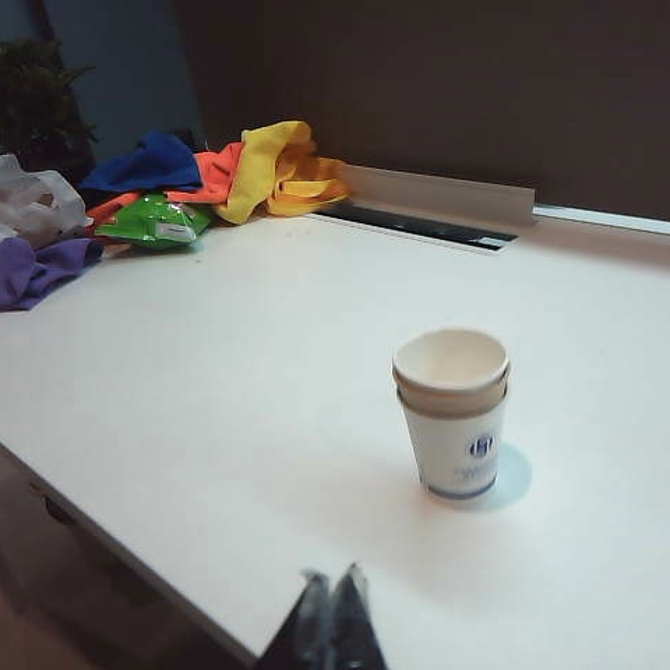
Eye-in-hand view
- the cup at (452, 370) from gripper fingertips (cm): 36.1
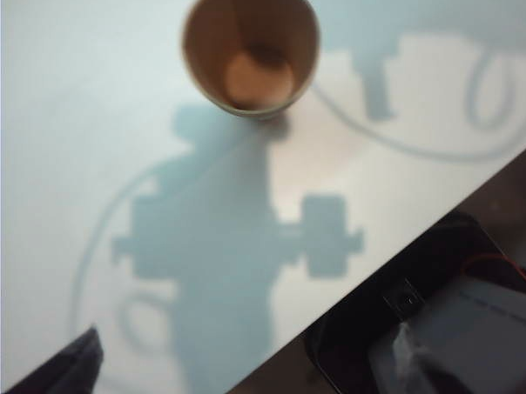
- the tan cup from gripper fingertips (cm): 23.5
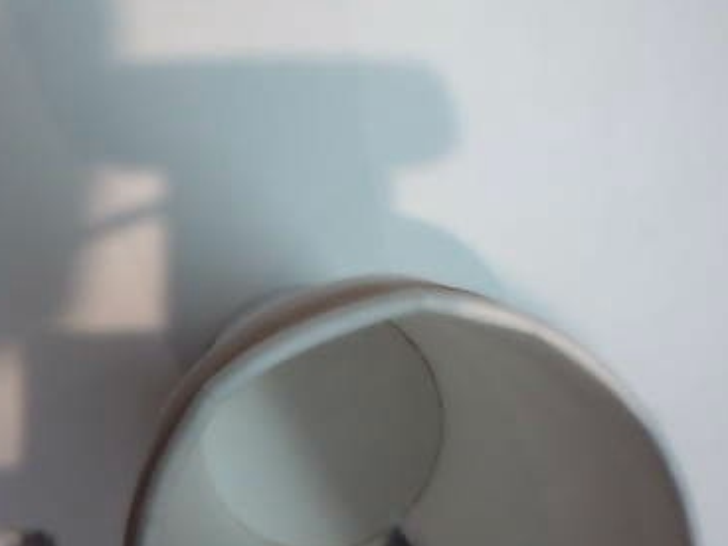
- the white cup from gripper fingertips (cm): 11.7
